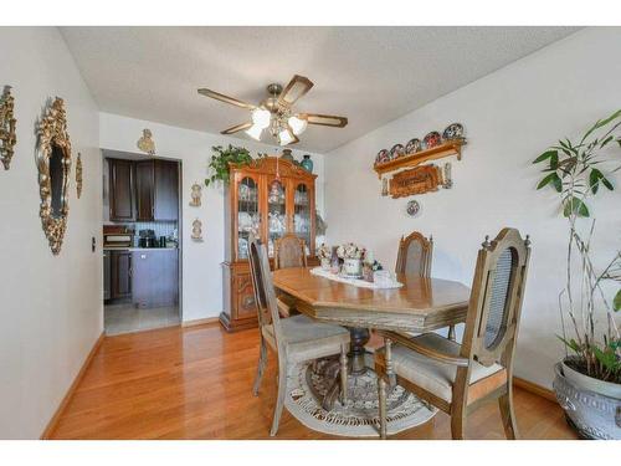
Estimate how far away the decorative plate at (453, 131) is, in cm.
234.6
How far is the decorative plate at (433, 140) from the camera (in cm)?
252.1
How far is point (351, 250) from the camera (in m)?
2.045
